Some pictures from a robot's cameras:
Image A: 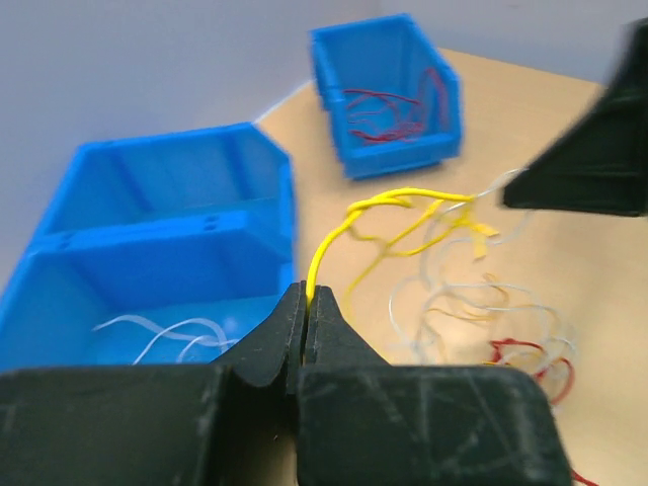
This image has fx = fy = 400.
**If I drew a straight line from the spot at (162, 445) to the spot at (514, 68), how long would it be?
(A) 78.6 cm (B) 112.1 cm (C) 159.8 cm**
A

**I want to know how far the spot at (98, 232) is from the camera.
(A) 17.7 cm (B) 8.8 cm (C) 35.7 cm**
C

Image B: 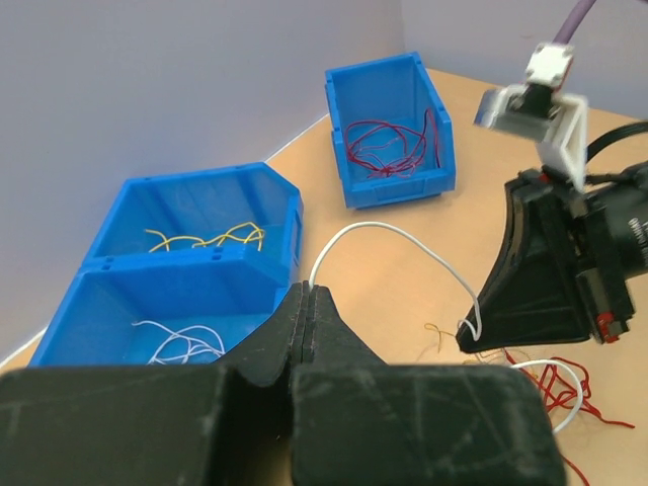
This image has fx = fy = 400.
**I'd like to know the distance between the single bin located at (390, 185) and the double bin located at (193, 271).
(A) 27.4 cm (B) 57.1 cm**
A

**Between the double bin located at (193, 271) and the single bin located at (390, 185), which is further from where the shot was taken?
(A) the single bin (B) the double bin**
A

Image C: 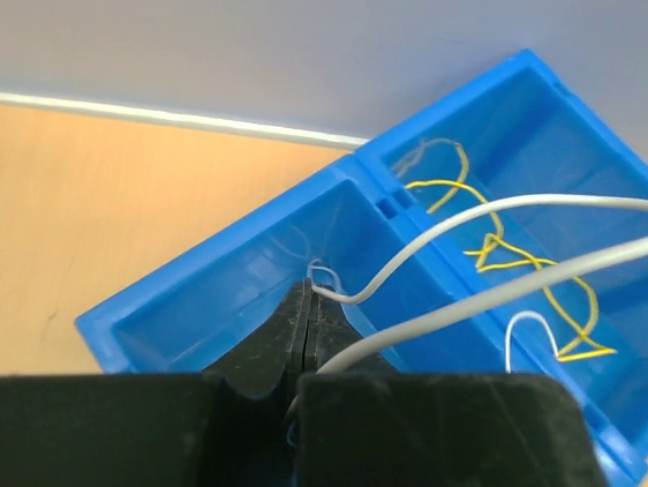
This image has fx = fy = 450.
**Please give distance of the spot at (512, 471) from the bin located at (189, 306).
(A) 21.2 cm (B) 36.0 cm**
A

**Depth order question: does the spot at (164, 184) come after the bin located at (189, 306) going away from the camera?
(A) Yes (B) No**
A

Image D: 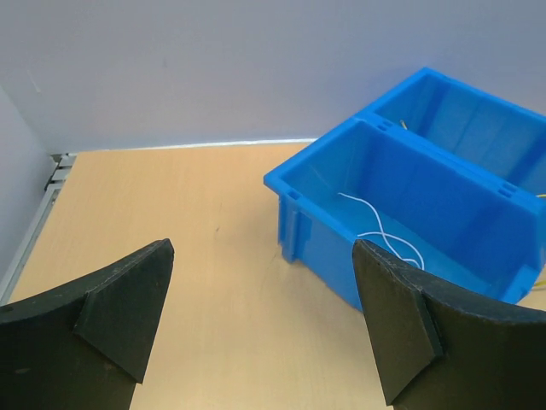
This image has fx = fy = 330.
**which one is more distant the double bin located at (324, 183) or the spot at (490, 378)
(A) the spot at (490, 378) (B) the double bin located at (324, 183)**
B

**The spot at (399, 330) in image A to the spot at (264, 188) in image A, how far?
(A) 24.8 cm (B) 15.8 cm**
A

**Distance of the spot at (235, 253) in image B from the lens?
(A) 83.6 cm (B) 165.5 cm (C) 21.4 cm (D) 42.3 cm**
D

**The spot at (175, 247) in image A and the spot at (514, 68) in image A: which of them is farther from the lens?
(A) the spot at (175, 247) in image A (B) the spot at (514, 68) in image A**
B

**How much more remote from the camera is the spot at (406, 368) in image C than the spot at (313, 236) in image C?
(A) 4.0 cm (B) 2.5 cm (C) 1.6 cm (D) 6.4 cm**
A

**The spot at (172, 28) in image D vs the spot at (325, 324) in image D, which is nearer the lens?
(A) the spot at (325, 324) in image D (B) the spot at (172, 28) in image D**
A

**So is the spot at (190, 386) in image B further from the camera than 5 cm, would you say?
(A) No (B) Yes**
A

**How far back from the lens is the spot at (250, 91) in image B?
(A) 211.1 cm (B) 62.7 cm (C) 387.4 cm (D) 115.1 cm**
B

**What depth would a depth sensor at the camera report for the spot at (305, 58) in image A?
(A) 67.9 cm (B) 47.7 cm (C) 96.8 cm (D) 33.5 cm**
A

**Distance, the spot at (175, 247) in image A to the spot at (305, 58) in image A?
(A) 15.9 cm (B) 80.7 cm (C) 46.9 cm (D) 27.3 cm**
C

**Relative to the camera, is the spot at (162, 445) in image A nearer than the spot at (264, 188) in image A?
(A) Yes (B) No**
A

